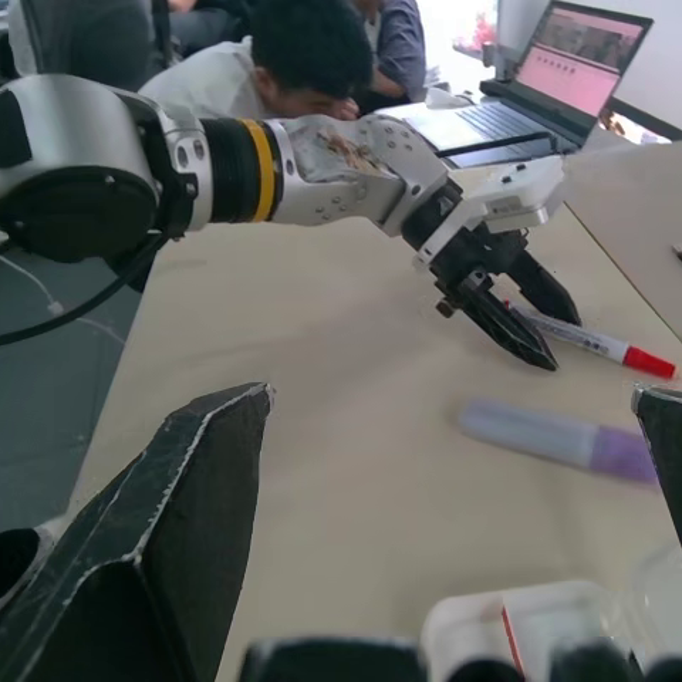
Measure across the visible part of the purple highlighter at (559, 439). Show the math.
Actual span ≈ 2.6 cm
Edges: (554, 461), (565, 417)
Span in the image = √((565 - 554)² + (461 - 417)²) = 45 px
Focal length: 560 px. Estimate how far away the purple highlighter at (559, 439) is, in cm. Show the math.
Depth = focal length · actual span / span in the image = 560 · 2.6 / 45 = 32.4 cm
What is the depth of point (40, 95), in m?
0.23
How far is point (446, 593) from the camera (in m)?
0.26
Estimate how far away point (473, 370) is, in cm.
37.4
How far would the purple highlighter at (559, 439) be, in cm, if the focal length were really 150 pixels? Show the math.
Depth = focal length · actual span / span in the image = 150 · 2.6 / 45 = 8.7 cm
